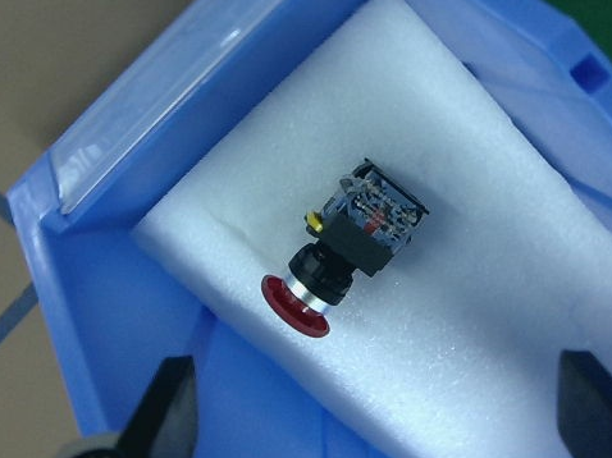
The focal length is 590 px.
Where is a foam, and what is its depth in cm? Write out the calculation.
Position in the image: (434, 361)
Edge pixels: (307, 388), (547, 165)
Size in the image = √((547 − 307)² + (388 − 165)²) = 328 px
Physical size ≈ 16.6 cm
Depth = focal length × physical size ÷ size in the image = 590 × 16.6 ÷ 328 = 29.9 cm
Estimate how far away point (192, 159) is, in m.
0.28
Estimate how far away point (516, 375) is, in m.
0.31
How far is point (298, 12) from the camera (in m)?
0.24
